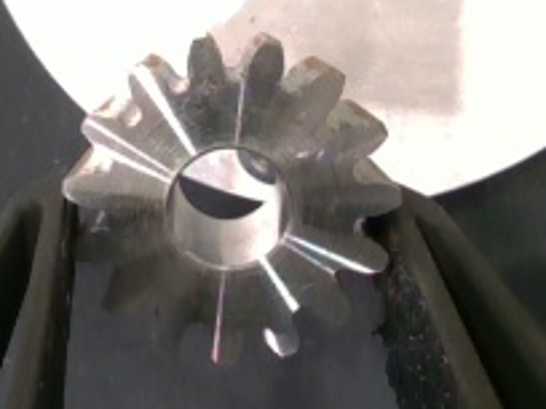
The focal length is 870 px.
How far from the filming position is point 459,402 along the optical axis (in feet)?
0.295

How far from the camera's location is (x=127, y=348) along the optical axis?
0.186 meters

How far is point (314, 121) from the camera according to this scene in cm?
11.2

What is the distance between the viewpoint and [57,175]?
4.56 inches

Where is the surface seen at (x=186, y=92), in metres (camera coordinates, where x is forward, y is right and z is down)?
(0.109, -0.011, -0.014)

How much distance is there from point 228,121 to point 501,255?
95 mm

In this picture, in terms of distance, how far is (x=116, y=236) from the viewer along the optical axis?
112mm

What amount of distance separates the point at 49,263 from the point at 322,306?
38mm

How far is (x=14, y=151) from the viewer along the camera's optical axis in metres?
0.175

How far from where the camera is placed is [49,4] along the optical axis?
0.538ft

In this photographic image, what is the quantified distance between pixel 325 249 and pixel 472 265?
1.8 cm

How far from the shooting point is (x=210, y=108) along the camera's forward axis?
0.358ft

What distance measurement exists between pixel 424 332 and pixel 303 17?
0.275 feet

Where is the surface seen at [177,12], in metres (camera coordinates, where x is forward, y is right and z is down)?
(0.165, -0.019, -0.037)
